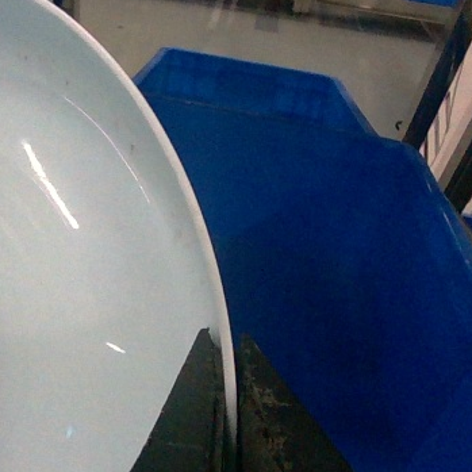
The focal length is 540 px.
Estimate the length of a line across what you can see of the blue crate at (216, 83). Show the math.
Actual span ≈ 35.3 cm
Endpoints: (140, 72), (354, 103)
Apparent span = sqrt((354 - 140)^2 + (103 - 72)^2) = 216 px
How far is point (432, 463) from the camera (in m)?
0.377
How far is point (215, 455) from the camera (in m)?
0.074
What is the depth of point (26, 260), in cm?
12.4
